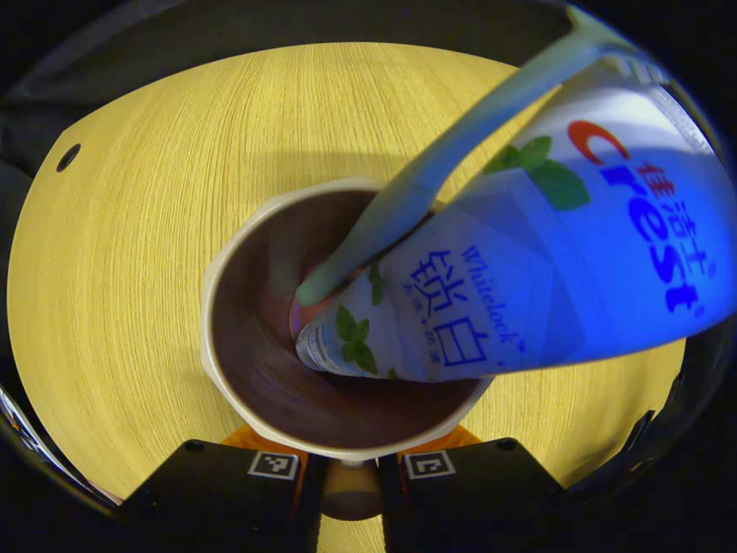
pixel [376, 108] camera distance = 0.269 m
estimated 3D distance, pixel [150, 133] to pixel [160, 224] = 0.170 m
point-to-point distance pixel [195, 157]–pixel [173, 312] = 0.192 m
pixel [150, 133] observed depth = 0.215 m
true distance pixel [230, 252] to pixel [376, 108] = 0.297 m
